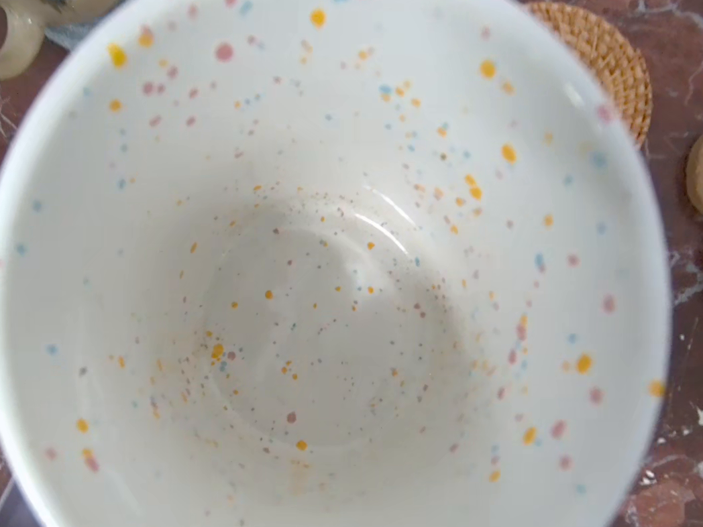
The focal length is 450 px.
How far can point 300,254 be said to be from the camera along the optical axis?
0.131 metres

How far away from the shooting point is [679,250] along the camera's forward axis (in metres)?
0.253

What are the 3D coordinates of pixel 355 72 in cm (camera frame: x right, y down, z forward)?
(0.0, -3.0, 8.0)

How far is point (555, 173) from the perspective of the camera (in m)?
0.074

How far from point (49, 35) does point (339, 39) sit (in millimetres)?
285

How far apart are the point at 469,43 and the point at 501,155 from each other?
0.018 m

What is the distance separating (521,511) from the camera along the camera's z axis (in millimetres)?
66

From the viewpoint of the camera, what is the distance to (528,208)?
0.081 m

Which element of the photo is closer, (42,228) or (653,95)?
(42,228)

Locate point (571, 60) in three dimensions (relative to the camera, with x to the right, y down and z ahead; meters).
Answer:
(0.029, -0.025, 0.068)

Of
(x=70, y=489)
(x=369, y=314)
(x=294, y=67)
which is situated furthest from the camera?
(x=369, y=314)

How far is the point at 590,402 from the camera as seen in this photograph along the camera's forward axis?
0.068 metres

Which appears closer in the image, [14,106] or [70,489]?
[70,489]

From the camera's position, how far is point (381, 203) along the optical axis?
0.119 meters

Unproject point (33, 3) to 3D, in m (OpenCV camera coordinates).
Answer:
(-0.162, -0.123, 0.226)

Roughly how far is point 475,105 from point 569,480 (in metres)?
0.054

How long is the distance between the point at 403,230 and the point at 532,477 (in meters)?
0.067

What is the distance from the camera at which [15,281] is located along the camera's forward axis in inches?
2.24

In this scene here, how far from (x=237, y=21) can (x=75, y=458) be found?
6.4 cm

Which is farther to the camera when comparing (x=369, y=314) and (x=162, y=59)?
(x=369, y=314)

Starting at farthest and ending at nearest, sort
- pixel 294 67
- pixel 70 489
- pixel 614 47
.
pixel 614 47
pixel 294 67
pixel 70 489

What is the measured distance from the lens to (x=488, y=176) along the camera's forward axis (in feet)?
0.281
